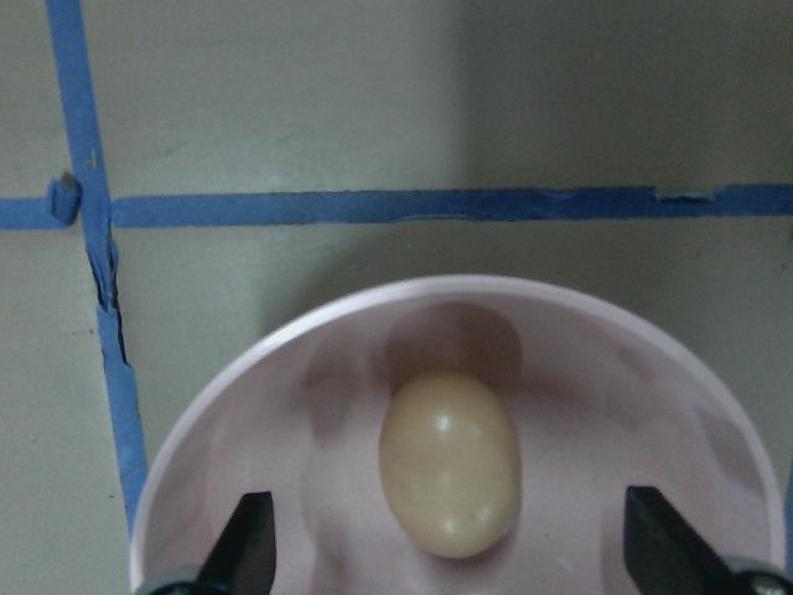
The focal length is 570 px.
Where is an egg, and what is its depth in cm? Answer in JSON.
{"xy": [450, 451], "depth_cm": 16.3}
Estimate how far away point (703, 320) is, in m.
0.19
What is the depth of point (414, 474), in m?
0.16
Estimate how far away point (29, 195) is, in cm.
17.5
